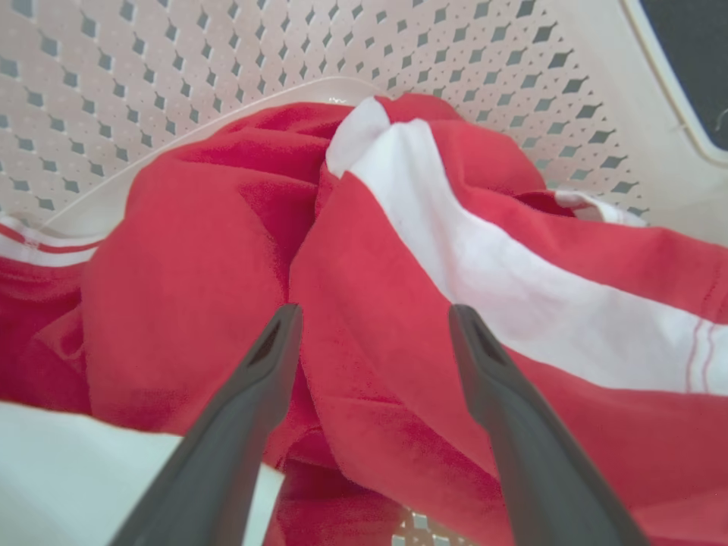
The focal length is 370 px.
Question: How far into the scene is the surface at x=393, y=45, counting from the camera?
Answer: The depth of the surface at x=393, y=45 is 16.4 cm.

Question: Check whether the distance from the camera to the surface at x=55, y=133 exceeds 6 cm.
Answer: yes

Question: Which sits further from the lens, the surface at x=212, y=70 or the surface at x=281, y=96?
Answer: Seen from the camera, of the surface at x=281, y=96 and the surface at x=212, y=70 the further one is the surface at x=281, y=96.

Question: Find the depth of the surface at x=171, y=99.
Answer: From the viewpoint of this photo, the surface at x=171, y=99 is 15.5 cm away.

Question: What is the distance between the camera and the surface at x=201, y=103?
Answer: The surface at x=201, y=103 appears at a camera distance of 16.7 cm.

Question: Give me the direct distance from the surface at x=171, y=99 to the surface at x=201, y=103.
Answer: The vector from the surface at x=171, y=99 to the surface at x=201, y=103 has a length of 1.5 cm.

